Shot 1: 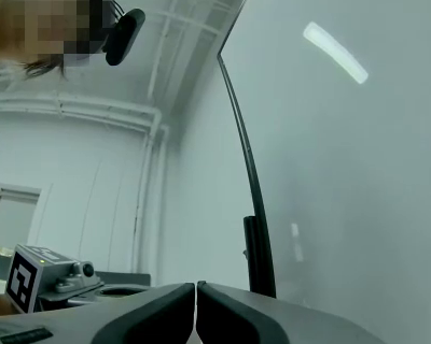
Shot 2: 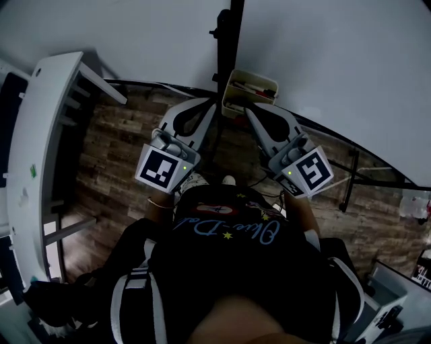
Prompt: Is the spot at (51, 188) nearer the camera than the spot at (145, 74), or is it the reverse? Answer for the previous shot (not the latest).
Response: That's the spot at (51, 188).

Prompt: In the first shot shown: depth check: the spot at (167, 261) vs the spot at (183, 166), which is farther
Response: The spot at (183, 166) lies farther out.

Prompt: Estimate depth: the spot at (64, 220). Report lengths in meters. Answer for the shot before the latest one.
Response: Estimated at 1.08 m.

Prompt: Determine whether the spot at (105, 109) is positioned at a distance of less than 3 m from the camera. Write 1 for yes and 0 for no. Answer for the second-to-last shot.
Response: 1

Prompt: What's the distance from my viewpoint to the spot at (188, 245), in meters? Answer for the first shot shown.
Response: It's about 1.22 m away.

